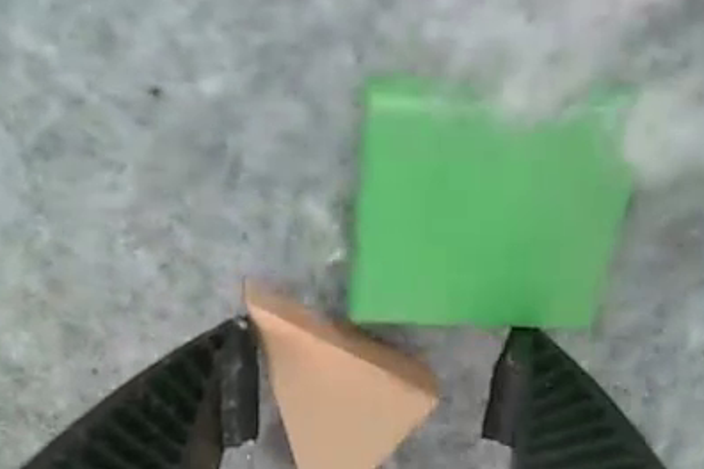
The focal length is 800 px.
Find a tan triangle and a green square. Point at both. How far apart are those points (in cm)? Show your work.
Tan triangle: pixel (340, 405), depth: about 12.3 cm
Green square: pixel (486, 210), depth: about 10.7 cm
Gap in the image plane: about 3.6 cm
Depth gap = 12.3 - 10.7 = 1.6 cm
Distance = sqrt(gap in the image plane^2 + depth gap^2) = sqrt(3.6^2 + 1.6^2) = 3.9 cm
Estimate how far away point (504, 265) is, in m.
0.11
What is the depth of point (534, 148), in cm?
10.5
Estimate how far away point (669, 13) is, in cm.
10.4
